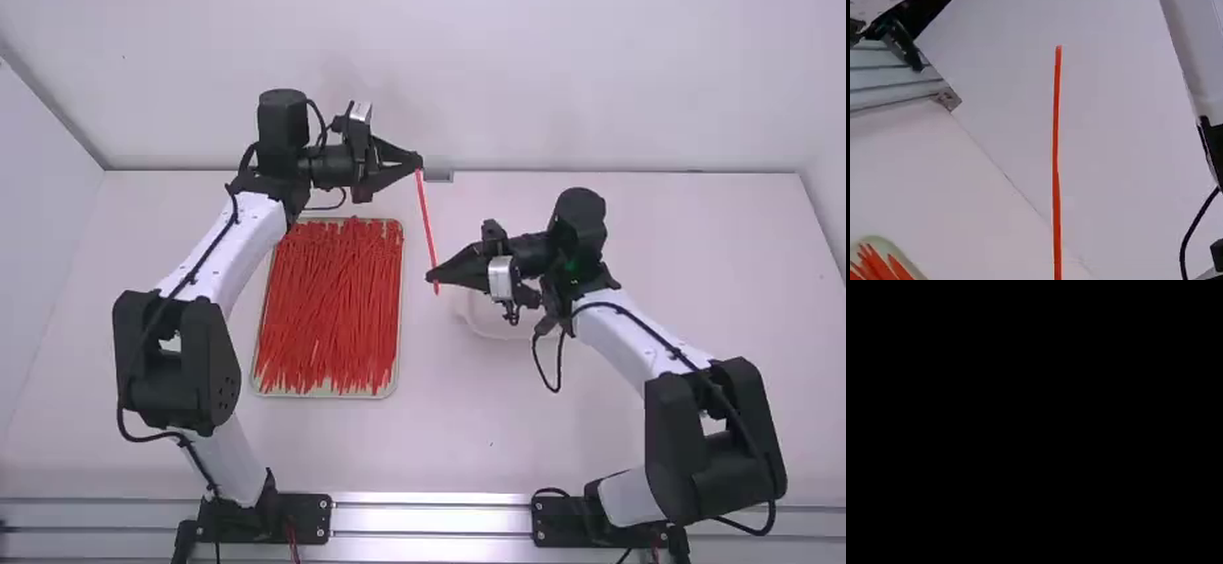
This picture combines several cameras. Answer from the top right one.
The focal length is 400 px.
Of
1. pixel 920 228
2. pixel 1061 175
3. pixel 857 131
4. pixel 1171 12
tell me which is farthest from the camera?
pixel 1061 175

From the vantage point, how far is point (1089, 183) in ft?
2.762

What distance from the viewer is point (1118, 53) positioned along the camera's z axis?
779mm

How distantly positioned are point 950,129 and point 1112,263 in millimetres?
453

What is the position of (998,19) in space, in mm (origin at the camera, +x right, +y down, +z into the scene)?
(-74, -238, 821)

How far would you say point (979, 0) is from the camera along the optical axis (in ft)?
2.699

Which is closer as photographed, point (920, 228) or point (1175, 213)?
point (920, 228)

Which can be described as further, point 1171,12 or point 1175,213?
point 1175,213

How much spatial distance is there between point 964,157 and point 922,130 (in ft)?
0.325

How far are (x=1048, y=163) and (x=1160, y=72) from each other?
0.290 meters

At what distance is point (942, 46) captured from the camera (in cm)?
85.8

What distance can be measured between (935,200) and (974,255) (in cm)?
10.3

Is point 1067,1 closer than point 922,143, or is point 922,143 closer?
point 922,143

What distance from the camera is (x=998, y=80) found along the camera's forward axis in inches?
33.21

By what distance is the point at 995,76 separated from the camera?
2.769ft

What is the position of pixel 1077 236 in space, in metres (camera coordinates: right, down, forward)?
(0.091, 0.214, 0.872)

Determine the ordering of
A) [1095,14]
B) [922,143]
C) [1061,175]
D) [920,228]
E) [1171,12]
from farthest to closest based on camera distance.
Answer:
1. [1061,175]
2. [1095,14]
3. [922,143]
4. [920,228]
5. [1171,12]

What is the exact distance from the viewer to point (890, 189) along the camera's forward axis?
0.563m

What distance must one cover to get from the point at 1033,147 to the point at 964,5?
31.8cm

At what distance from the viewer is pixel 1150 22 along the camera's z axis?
2.479 ft

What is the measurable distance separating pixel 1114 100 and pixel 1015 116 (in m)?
0.206

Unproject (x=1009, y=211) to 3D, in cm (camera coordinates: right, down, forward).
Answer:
(-5.3, 14.1, 78.2)

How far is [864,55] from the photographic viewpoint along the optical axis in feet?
2.254
